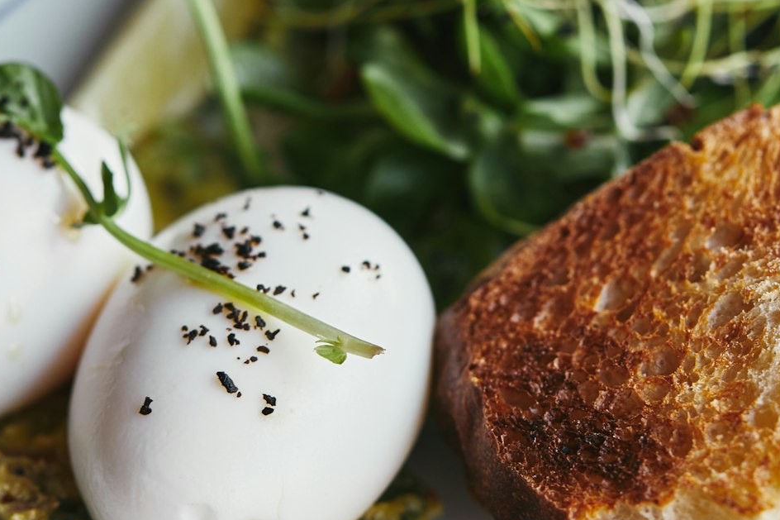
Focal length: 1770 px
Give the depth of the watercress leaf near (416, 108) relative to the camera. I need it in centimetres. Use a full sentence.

The distance from the camera to the watercress leaf near (416, 108) is 27.9 cm.

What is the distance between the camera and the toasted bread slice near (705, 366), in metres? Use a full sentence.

Seen from the camera, the toasted bread slice near (705, 366) lies at a depth of 0.215 m.

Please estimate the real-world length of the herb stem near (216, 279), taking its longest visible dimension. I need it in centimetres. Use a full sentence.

Taking its longest dimension, the herb stem near (216, 279) measures about 4.6 cm.

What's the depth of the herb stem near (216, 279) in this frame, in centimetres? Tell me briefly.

The depth of the herb stem near (216, 279) is 21.7 cm.

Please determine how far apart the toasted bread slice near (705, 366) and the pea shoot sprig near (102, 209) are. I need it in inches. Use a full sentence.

Going straight from the toasted bread slice near (705, 366) to the pea shoot sprig near (102, 209) covers 3.1 in.

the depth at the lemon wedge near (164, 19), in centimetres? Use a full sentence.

The range from the camera to the lemon wedge near (164, 19) is 30.0 cm.

